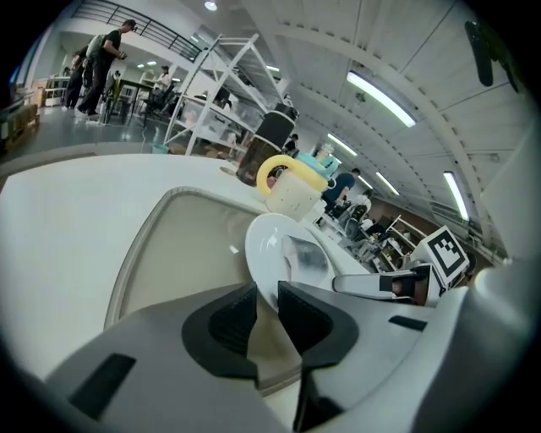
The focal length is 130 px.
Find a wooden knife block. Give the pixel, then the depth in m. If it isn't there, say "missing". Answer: missing
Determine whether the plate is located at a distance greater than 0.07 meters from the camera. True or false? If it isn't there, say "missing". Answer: True
